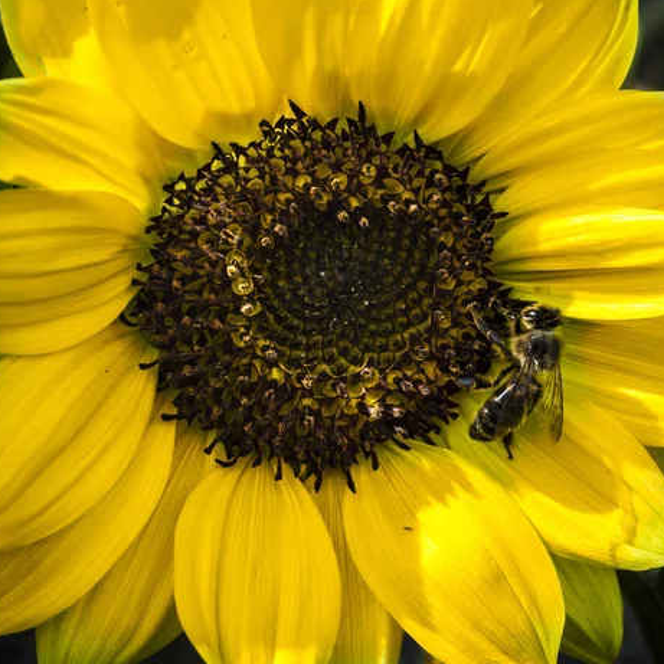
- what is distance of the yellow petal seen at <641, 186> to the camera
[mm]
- Looks like 161 millimetres.
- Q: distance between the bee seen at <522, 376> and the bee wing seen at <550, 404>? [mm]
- roughly 4 millimetres
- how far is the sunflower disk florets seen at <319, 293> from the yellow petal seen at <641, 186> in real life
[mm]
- Around 34 millimetres.
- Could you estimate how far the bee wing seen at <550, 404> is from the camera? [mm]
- Approximately 168 millimetres.
